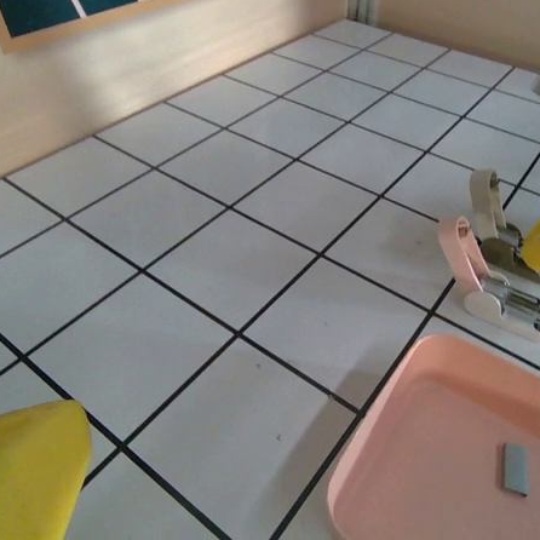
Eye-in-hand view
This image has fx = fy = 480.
Q: How far should the fingers shift up or down, in the wrist frame, to be in line with the pink tray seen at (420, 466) (cm)?
A: A correction of 15.6 centimetres down.
Q: fingertips to the pink tray, forward component along the tool axis only (cm)?
A: 11.9 centimetres from the fingertips.
Q: What left-right shift would put the TCP in line with the pink tray (cm)?
A: Roughly 5.8 centimetres right for the pink tray.
